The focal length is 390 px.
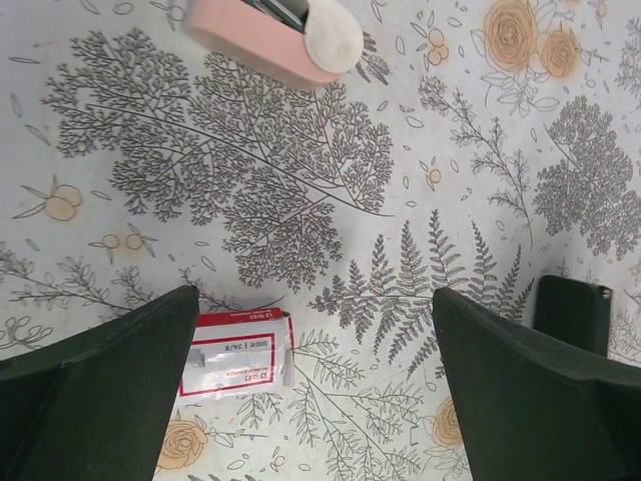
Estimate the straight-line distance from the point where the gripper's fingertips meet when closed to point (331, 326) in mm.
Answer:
66

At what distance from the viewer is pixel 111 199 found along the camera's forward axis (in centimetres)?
16.3

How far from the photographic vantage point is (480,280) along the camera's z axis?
24.3 cm

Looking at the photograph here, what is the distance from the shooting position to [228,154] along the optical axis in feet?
0.580

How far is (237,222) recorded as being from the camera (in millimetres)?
183

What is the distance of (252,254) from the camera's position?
18.8 centimetres

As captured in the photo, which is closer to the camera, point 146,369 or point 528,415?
point 528,415

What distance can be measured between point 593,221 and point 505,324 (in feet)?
0.732

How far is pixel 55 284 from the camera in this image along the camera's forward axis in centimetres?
16.0

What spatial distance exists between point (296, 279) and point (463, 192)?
0.110m

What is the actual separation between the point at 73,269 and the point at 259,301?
82mm

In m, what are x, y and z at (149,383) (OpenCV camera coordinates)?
(-0.049, 0.039, 0.109)

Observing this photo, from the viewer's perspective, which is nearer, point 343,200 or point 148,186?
point 148,186

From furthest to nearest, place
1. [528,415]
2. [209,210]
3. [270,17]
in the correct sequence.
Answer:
1. [209,210]
2. [270,17]
3. [528,415]

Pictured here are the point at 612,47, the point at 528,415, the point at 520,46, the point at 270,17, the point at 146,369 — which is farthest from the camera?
the point at 612,47

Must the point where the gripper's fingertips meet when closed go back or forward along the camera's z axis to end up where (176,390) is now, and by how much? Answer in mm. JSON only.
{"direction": "back", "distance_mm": 20}

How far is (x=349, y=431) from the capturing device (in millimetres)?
226

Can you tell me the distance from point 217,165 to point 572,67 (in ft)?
0.747

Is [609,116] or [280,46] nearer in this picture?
[280,46]

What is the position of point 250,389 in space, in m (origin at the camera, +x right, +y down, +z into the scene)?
(-0.034, 0.069, 0.186)

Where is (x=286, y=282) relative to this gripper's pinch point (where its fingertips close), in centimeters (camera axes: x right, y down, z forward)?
(-1.4, 0.0, 4.8)

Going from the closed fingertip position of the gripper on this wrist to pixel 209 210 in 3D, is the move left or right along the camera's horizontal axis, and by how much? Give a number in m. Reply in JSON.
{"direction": "left", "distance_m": 0.048}

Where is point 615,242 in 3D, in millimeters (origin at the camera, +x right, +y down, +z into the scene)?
(216, -3, 284)

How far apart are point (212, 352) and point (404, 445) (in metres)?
0.145

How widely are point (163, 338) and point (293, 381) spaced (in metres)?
0.101

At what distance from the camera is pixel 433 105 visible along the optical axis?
8.29 inches

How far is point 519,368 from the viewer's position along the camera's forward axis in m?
0.086
